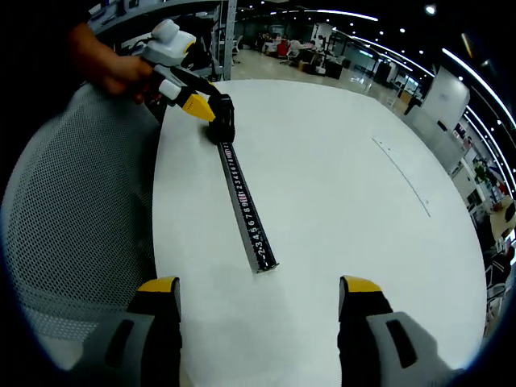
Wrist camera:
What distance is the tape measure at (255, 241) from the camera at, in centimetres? 20.1 cm.
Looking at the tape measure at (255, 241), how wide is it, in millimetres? 27 mm.
